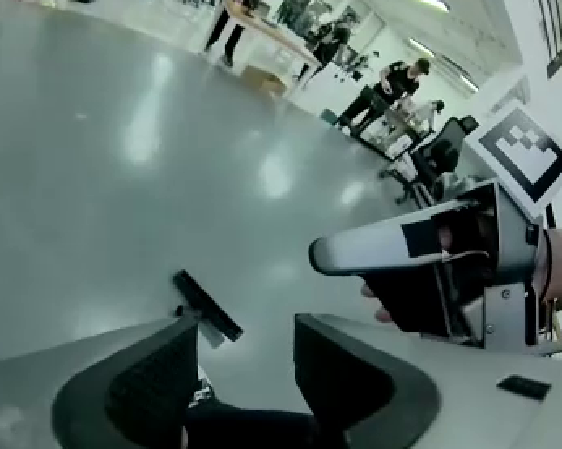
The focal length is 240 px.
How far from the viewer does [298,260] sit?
43.29 inches

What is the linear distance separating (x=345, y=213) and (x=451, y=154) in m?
1.66

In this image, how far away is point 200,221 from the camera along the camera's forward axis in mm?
887

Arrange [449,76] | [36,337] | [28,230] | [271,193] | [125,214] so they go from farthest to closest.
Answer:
[449,76] > [271,193] > [125,214] > [28,230] > [36,337]

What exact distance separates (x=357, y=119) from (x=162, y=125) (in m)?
2.68

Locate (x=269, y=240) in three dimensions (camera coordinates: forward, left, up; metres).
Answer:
(1.058, 0.048, -0.070)

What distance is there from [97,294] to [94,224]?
222 mm

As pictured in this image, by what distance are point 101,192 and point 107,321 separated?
16.93 inches

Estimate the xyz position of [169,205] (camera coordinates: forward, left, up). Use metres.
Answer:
(0.839, 0.409, 0.068)

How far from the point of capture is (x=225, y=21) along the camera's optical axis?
95.85 inches

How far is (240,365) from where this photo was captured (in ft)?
2.27

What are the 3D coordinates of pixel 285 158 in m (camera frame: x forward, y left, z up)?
(1.577, -0.038, 0.434)

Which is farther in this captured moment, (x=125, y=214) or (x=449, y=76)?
(x=449, y=76)

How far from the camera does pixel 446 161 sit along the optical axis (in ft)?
7.69

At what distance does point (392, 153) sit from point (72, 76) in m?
3.50

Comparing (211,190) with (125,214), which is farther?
(211,190)

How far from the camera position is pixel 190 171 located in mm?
995

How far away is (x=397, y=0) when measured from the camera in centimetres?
439.5

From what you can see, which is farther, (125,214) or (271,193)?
(271,193)

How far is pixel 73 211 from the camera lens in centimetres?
59.3

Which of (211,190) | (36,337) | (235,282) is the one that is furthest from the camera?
(211,190)

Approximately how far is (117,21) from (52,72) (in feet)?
6.70

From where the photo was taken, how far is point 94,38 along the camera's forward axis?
3.585 feet
